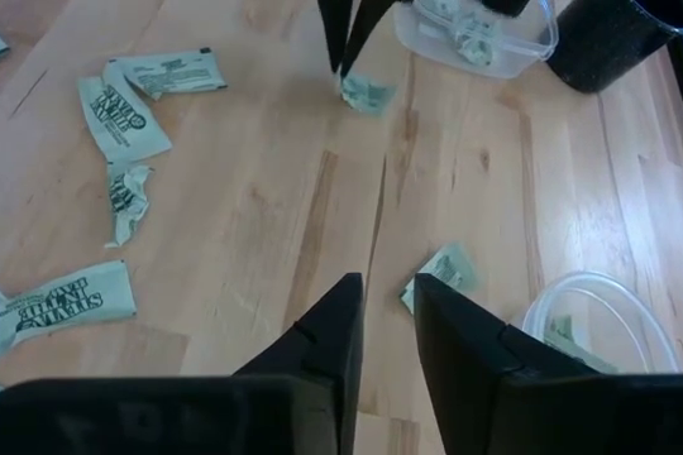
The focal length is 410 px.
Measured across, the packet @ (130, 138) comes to 1.3 inches.
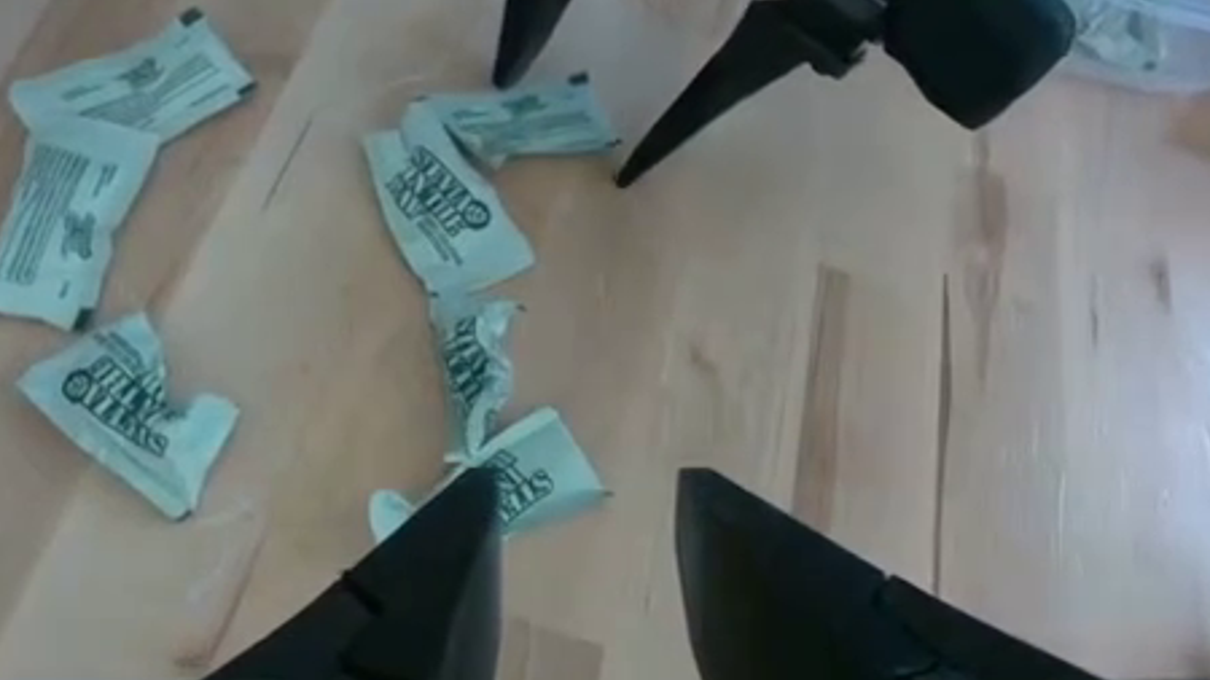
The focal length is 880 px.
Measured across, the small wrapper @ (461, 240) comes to 1.2 inches.
